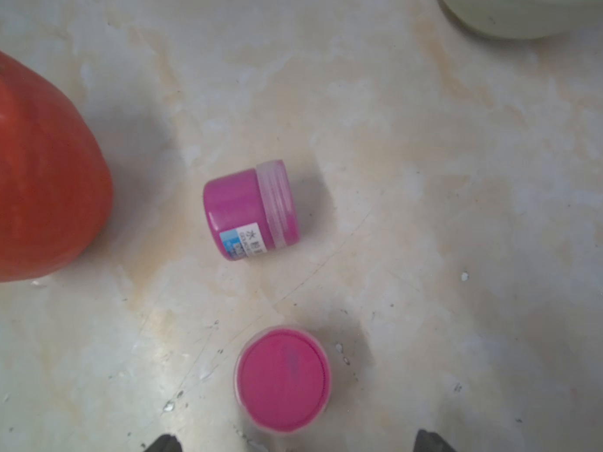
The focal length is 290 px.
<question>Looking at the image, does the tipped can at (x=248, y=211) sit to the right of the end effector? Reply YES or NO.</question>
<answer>NO</answer>
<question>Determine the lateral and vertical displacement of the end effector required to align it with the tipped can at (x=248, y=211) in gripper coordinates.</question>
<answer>It's 2.1 centimeters left and 5.6 centimeters up in the gripper's frame.</answer>
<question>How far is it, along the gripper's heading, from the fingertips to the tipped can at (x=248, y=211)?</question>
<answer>Something like 4.7 centimeters.</answer>
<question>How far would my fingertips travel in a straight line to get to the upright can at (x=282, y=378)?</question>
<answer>1.8 centimeters, roughly.</answer>
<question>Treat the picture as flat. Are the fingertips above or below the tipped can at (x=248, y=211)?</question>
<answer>In the picture, the fingertips are below the tipped can at (x=248, y=211).</answer>
